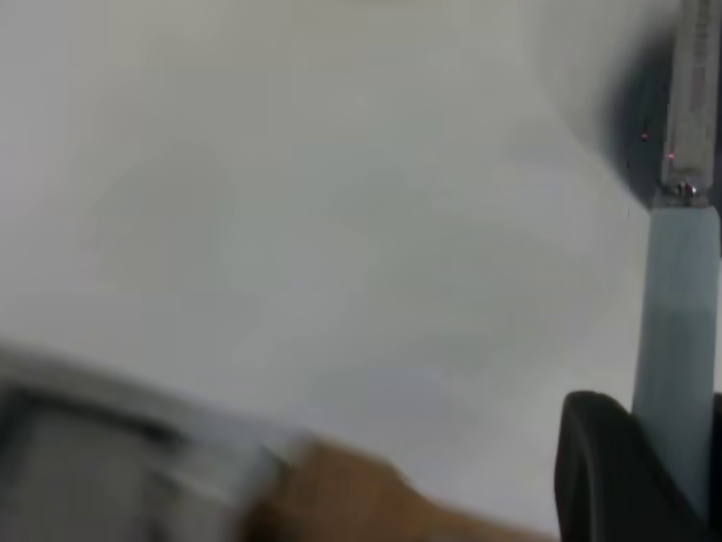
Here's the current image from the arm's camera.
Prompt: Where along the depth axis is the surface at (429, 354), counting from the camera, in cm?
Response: Measured from the camera, the surface at (429, 354) is 43.5 cm away.

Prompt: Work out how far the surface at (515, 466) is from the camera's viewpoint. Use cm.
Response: Seen from the camera, the surface at (515, 466) lies at a depth of 52.4 cm.

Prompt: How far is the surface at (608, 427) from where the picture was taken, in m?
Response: The surface at (608, 427) sits 0.109 m from the camera.

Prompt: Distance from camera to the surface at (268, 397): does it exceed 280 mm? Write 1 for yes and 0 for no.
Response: 1

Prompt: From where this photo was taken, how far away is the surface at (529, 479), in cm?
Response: In this image, the depth of the surface at (529, 479) is roughly 53.8 cm.

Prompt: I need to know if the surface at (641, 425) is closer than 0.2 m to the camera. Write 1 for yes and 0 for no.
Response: 1

